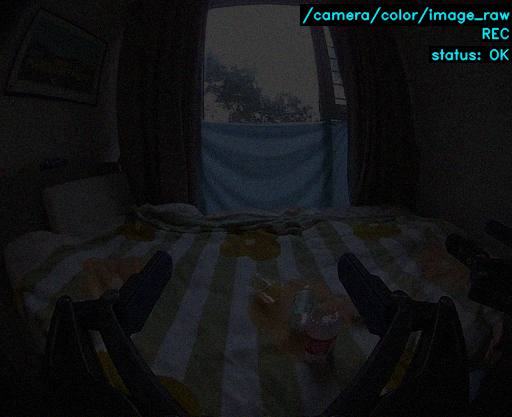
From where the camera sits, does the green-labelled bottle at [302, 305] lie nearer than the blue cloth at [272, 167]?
Yep.
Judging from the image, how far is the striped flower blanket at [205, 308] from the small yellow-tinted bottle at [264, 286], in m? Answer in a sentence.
A string stretched from the striped flower blanket at [205, 308] to the small yellow-tinted bottle at [264, 286] would measure 0.168 m.
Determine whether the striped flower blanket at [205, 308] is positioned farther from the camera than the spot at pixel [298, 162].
Nope.
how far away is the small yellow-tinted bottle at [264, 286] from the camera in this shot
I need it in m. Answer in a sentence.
The small yellow-tinted bottle at [264, 286] lies at roughly 0.490 m from the camera.
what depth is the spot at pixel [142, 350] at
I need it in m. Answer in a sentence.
Relative to the camera, the spot at pixel [142, 350] sits at a depth of 0.264 m.
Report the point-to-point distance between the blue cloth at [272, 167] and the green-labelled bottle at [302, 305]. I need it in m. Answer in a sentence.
The distance from the blue cloth at [272, 167] to the green-labelled bottle at [302, 305] is 1.059 m.
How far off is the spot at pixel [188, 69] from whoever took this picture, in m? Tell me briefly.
The spot at pixel [188, 69] sits 1.172 m from the camera.
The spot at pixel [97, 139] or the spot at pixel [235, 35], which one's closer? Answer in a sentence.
Comparing the spot at pixel [235, 35] with the spot at pixel [97, 139], the nearer to the camera is the spot at pixel [97, 139].
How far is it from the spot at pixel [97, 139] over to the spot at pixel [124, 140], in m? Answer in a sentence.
The spot at pixel [97, 139] and the spot at pixel [124, 140] sit about 0.221 m from each other.
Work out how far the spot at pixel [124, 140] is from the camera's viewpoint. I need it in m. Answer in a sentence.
Along the camera's viewing axis, the spot at pixel [124, 140] is 1.180 m out.
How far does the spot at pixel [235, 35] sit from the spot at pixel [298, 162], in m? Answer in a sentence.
The real-world distance between the spot at pixel [298, 162] and the spot at pixel [235, 35] is approximately 1.239 m.
